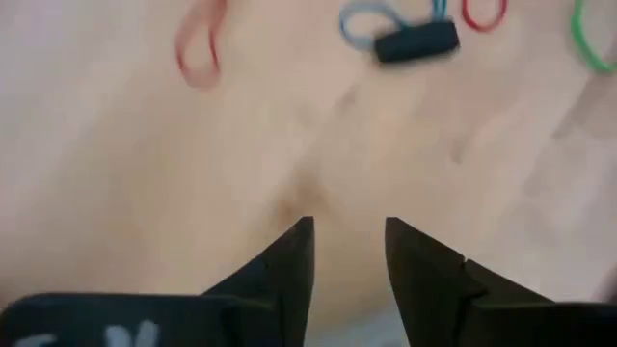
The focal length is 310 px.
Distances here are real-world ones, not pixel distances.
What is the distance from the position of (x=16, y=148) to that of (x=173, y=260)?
0.137 m

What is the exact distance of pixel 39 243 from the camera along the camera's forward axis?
0.709ft

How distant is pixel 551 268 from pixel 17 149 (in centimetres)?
38.9

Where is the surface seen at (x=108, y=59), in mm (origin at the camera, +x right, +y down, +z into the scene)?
(-147, -85, 224)

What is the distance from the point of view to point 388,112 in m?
0.225

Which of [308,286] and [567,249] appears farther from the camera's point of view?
[567,249]

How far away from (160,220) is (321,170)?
0.389 ft

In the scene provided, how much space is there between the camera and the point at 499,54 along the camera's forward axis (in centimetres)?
22.8

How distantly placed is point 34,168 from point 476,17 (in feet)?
1.110

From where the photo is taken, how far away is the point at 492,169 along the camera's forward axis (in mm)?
223

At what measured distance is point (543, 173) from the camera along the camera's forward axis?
0.224 meters

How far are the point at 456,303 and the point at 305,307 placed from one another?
41mm

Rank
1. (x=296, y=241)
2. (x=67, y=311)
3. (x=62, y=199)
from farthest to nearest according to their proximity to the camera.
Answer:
(x=62, y=199) > (x=296, y=241) > (x=67, y=311)

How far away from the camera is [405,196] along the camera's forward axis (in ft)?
0.727

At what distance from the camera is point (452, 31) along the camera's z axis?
216 millimetres

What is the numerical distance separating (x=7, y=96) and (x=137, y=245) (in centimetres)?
14.2

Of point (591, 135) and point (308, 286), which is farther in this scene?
point (591, 135)

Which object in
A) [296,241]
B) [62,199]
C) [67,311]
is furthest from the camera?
[62,199]

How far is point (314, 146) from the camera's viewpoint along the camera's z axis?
0.223 metres

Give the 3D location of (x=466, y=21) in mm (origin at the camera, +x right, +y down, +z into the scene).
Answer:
(115, -115, 229)

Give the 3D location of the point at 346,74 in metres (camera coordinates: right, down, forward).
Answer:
(0.026, -0.074, 0.226)

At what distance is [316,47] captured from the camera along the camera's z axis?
8.92 inches
